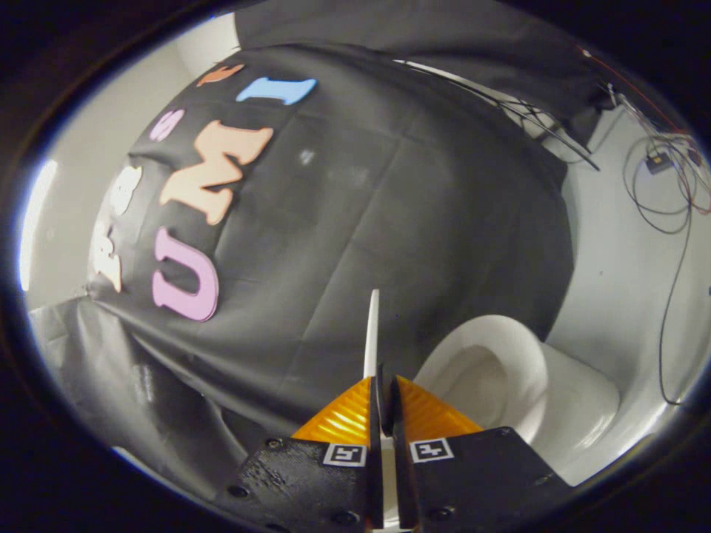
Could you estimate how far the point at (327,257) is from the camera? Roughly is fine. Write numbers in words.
twenty-three inches
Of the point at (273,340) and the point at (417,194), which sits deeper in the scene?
the point at (273,340)
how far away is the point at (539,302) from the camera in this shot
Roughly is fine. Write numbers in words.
twenty inches
